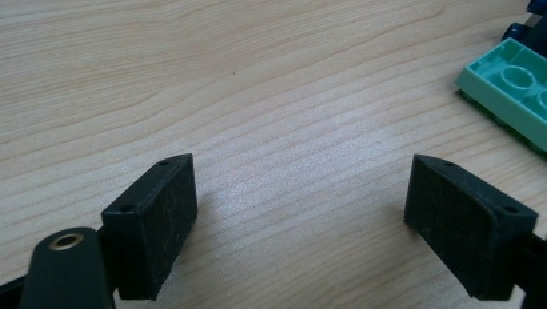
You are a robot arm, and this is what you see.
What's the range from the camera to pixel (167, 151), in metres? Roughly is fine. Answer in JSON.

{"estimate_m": 0.12}

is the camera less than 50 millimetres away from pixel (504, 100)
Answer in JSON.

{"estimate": false}

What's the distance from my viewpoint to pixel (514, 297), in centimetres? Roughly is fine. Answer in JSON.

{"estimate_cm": 8}

